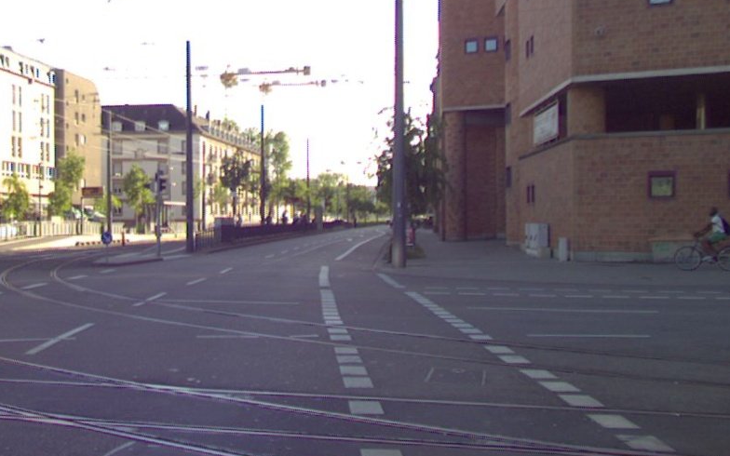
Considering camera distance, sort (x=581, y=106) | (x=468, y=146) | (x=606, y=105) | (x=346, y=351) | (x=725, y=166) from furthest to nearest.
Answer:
(x=468, y=146) → (x=606, y=105) → (x=581, y=106) → (x=725, y=166) → (x=346, y=351)

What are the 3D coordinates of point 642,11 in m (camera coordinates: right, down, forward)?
(9.51, -7.50, 35.69)

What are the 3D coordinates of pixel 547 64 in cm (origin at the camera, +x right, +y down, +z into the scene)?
(692, -628, 3887)

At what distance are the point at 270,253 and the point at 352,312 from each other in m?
55.9

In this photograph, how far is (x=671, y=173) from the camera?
35.2 m

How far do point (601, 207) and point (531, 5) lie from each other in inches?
432

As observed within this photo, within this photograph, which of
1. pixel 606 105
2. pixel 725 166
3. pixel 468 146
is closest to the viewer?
pixel 725 166

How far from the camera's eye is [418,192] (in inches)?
1658

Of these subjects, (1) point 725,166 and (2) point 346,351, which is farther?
(1) point 725,166

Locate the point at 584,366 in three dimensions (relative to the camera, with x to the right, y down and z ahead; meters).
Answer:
(2.04, 1.30, 9.70)

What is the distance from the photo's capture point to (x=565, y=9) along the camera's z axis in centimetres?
3612

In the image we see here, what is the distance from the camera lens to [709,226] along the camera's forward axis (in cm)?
3483

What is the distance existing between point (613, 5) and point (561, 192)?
6.77 m

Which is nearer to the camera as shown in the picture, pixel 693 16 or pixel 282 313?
pixel 282 313

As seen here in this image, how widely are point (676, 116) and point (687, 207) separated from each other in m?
11.9

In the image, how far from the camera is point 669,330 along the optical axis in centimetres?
1306

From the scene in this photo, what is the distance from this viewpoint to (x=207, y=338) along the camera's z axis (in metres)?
11.8

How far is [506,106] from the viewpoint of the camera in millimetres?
51583

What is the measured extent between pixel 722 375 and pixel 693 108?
33449mm

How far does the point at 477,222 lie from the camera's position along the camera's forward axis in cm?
6737

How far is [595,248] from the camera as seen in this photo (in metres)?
35.9

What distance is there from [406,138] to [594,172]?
8.91 meters

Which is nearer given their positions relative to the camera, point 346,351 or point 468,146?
point 346,351
